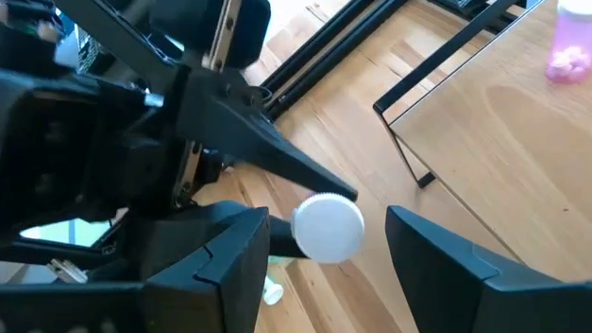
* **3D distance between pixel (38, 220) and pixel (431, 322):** 13.2 centimeters
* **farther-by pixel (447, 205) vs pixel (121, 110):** 21.0 centimeters
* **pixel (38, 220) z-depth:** 11.0 centimeters
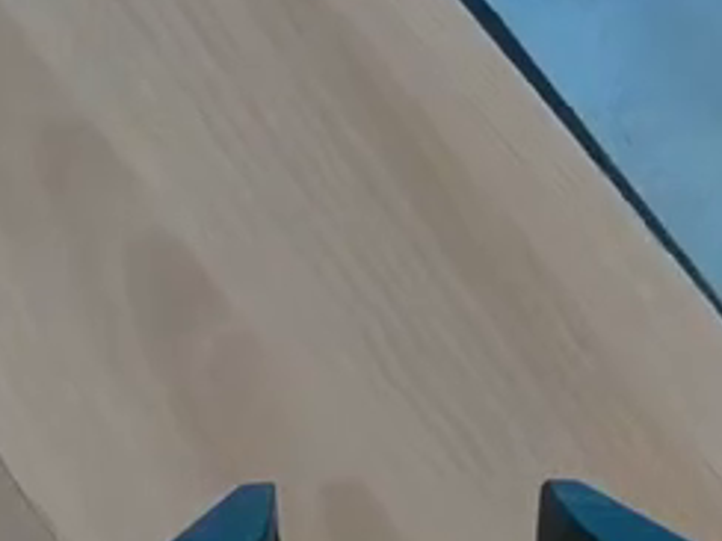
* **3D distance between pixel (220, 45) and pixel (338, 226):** 6.8 centimeters
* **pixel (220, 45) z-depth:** 30.2 centimeters
